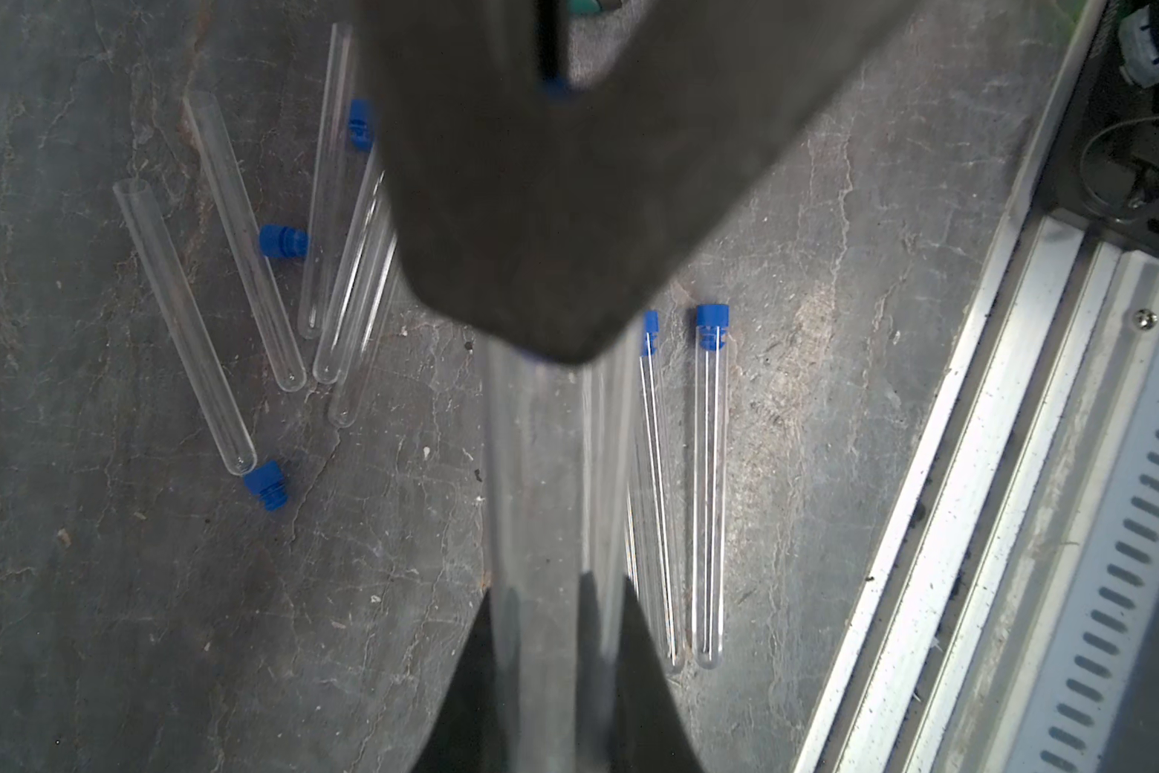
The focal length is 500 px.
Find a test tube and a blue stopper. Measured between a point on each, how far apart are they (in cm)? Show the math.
Test tube: pixel (200, 105), depth ≈ 26.3 cm
Blue stopper: pixel (265, 481), depth ≈ 23.8 cm
Offset in the image plane ≈ 18.5 cm
Depth offset = 26.3 - 23.8 = 2.5 cm
Total distance = √(offset in the image plane² + depth offset²) = √(18.5² + 2.5²) = 18.7 cm
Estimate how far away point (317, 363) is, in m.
0.251
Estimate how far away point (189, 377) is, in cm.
24.8
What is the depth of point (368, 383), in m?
0.251
